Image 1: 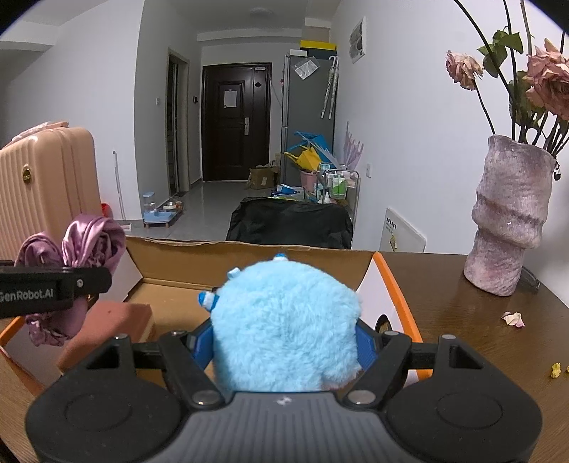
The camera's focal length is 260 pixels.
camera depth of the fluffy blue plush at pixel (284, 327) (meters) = 0.11
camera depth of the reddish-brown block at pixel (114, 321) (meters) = 0.21
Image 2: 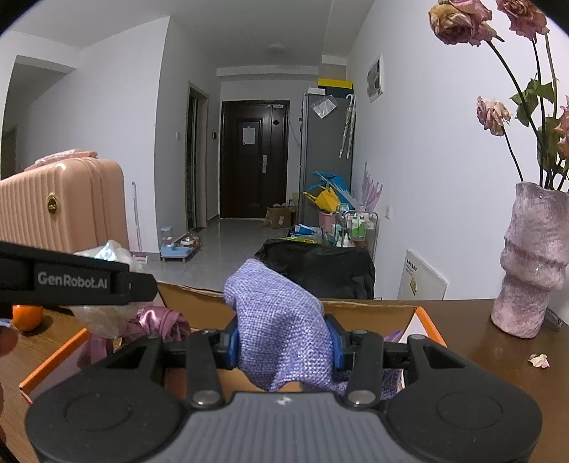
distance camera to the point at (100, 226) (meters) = 0.32
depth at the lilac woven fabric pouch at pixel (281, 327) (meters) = 0.11
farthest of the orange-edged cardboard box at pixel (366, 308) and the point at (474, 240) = point at (474, 240)
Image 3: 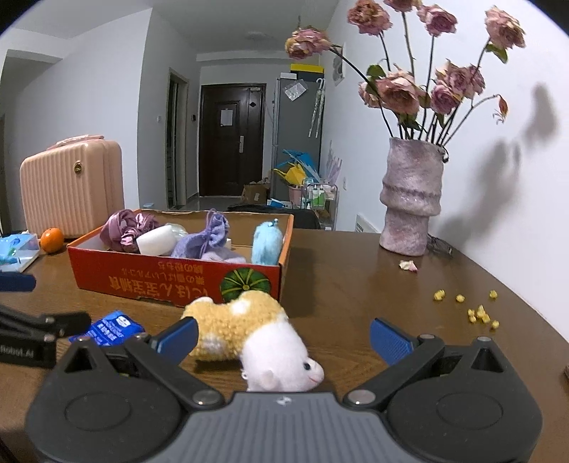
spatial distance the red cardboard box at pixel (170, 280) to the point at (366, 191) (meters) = 1.30
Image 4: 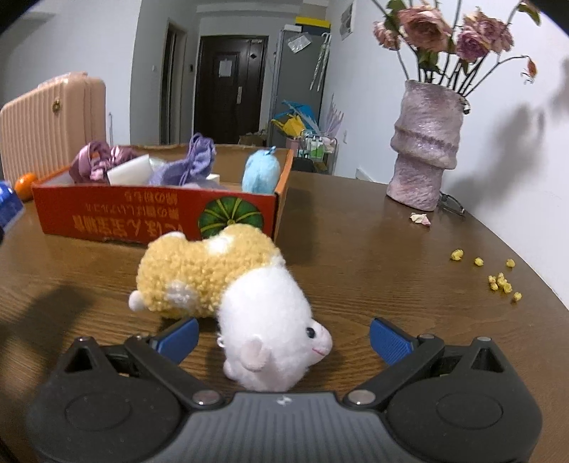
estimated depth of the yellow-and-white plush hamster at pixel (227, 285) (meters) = 0.15
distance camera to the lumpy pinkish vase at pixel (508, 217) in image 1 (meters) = 0.27
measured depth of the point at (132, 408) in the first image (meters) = 0.05
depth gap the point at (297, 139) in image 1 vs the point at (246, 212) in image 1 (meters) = 1.46
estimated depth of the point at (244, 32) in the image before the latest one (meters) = 2.75
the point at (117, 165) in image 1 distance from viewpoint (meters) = 2.19
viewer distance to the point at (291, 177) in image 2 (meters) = 4.49
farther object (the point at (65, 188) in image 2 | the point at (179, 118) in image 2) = point at (179, 118) in image 2
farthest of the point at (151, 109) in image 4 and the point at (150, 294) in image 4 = point at (151, 109) in image 4
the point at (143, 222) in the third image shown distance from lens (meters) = 0.41
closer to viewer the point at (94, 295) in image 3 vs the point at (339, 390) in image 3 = point at (339, 390) in image 3
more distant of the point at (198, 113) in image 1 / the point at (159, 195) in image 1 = point at (198, 113) in image 1
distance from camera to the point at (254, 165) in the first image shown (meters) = 4.45
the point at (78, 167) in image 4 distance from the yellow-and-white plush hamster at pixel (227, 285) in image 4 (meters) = 0.30
